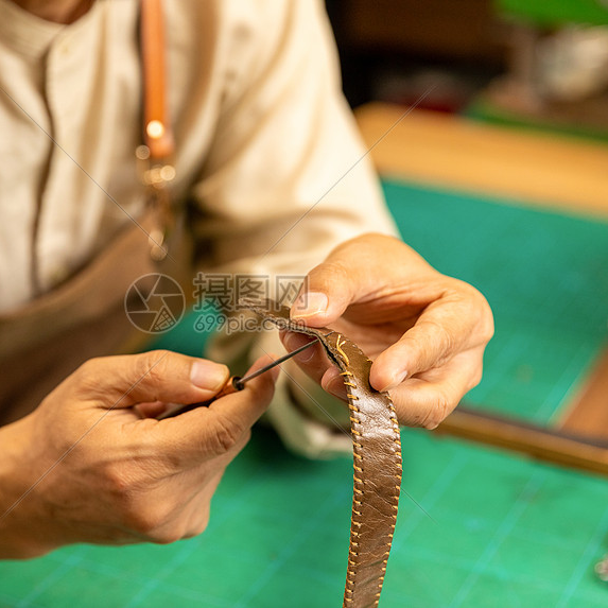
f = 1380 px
Between the leather working tool located at (x=236, y=383) and the suspender metal buckle located at (x=157, y=198), the distance is 238 millimeters.
The physical length of the suspender metal buckle located at (x=157, y=198) comes to roughly 63 millimeters.
The camera sees the leather working tool located at (x=236, y=383) at a depth of 560 millimeters.
